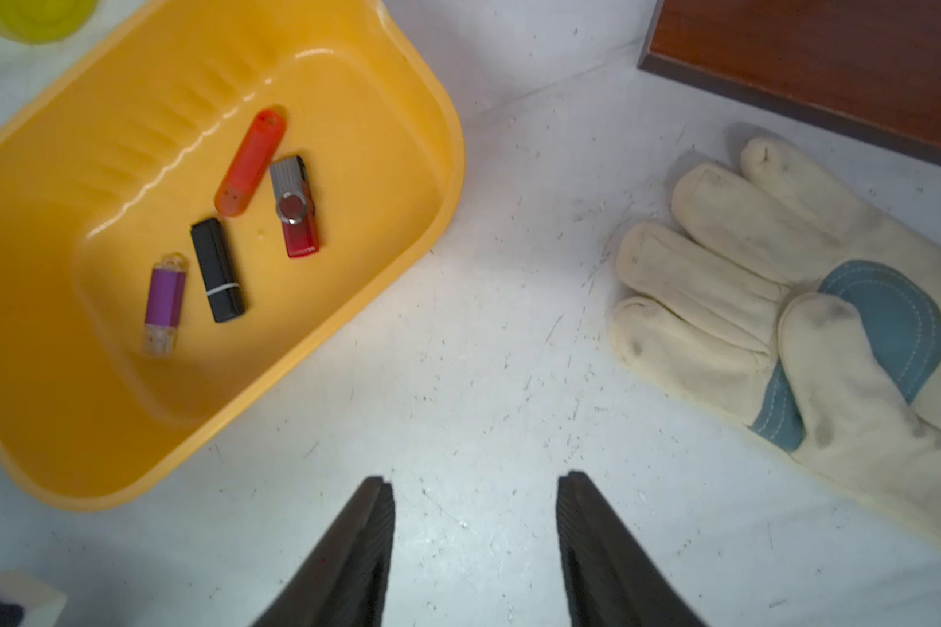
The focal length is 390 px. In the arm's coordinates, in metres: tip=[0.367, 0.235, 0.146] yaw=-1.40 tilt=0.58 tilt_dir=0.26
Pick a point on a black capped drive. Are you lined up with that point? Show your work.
Black capped drive: at (218, 269)
Going straight down, the gripper lands at: (486, 397)
Offset right in the image ~ -0.154 m
Offset up in the image ~ 0.067 m
Image right, in the arm's axes = (cos(yaw), sin(yaw)) = (cos(-1.40), sin(-1.40)) = (0.170, -0.985)
Image up, in the arm's axes = (-sin(yaw), cos(yaw)) = (0.985, 0.170)
Move = offset right * image right + offset up * image up = -0.154 * (0.170, -0.985) + 0.067 * (0.985, 0.170) = (0.040, 0.163) m
New position = tip + move = (0.367, 0.235) + (0.040, 0.163) = (0.407, 0.398) m
Length of the move = sqrt(0.040**2 + 0.163**2) = 0.168 m
Lined up (within 0.02 m)? 0.168 >= 0.02, so no
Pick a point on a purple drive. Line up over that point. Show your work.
Purple drive: at (164, 302)
Going straight down, the gripper lands at: (486, 397)
Offset right in the image ~ -0.186 m
Offset up in the image ~ 0.049 m
Image right, in the arm's axes = (cos(yaw), sin(yaw)) = (cos(-1.40), sin(-1.40)) = (0.170, -0.985)
Image up, in the arm's axes = (-sin(yaw), cos(yaw)) = (0.985, 0.170)
Move = offset right * image right + offset up * image up = -0.186 * (0.170, -0.985) + 0.049 * (0.985, 0.170) = (0.017, 0.192) m
New position = tip + move = (0.367, 0.235) + (0.017, 0.192) = (0.384, 0.427) m
Length of the move = sqrt(0.017**2 + 0.192**2) = 0.193 m
Lined up to begin with (within 0.02 m)? 0.193 >= 0.02, so no
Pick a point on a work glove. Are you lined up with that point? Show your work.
Work glove: at (791, 296)
Going straight down, the gripper lands at: (486, 397)
Offset right in the image ~ 0.164 m
Offset up in the image ~ 0.055 m
Image right, in the arm's axes = (cos(yaw), sin(yaw)) = (cos(-1.40), sin(-1.40)) = (0.170, -0.985)
Image up, in the arm's axes = (-sin(yaw), cos(yaw)) = (0.985, 0.170)
Move = offset right * image right + offset up * image up = 0.164 * (0.170, -0.985) + 0.055 * (0.985, 0.170) = (0.082, -0.152) m
New position = tip + move = (0.367, 0.235) + (0.082, -0.152) = (0.449, 0.083) m
Length of the move = sqrt(0.082**2 + (-0.152)**2) = 0.173 m
Lined up (within 0.02 m)? 0.173 >= 0.02, so no
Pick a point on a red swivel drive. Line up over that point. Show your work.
Red swivel drive: at (295, 207)
Going straight down, the gripper lands at: (486, 397)
Offset right in the image ~ -0.108 m
Offset up in the image ~ 0.100 m
Image right, in the arm's axes = (cos(yaw), sin(yaw)) = (cos(-1.40), sin(-1.40)) = (0.170, -0.985)
Image up, in the arm's axes = (-sin(yaw), cos(yaw)) = (0.985, 0.170)
Move = offset right * image right + offset up * image up = -0.108 * (0.170, -0.985) + 0.100 * (0.985, 0.170) = (0.080, 0.123) m
New position = tip + move = (0.367, 0.235) + (0.080, 0.123) = (0.447, 0.358) m
Length of the move = sqrt(0.080**2 + 0.123**2) = 0.147 m
Lined up to begin with (within 0.02 m)? 0.147 >= 0.02, so no
